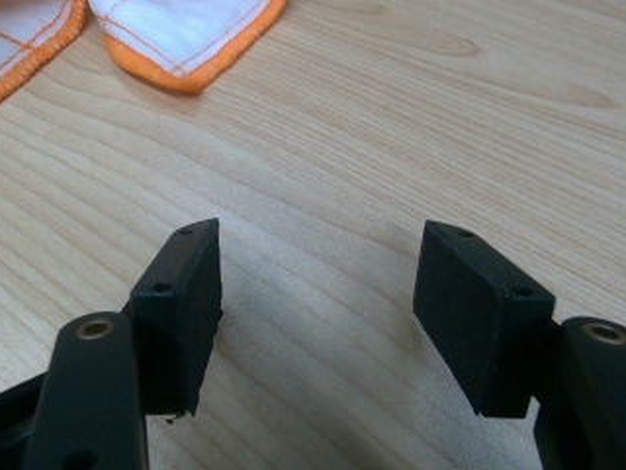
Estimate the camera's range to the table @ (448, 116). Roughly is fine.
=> Around 15 cm.
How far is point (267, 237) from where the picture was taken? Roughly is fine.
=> Around 12 cm.
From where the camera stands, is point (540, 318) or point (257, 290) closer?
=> Point (540, 318).
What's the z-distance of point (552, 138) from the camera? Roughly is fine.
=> Around 15 cm.
